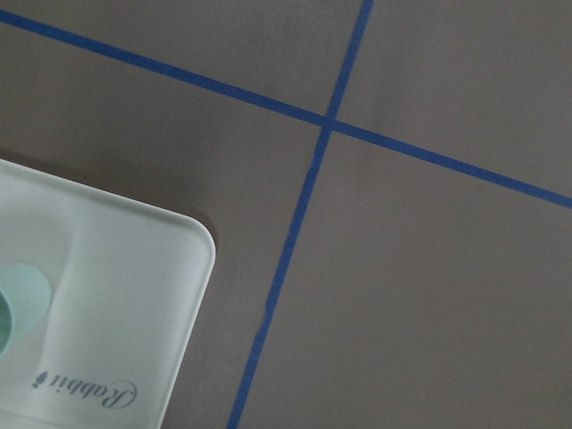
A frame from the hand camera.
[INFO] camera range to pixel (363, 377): 40 centimeters
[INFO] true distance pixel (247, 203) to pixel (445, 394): 27 centimeters
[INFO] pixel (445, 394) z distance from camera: 41 centimeters
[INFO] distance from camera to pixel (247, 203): 38 centimeters
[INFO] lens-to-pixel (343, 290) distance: 40 centimeters
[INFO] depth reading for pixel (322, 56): 38 centimeters
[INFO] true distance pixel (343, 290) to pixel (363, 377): 9 centimeters
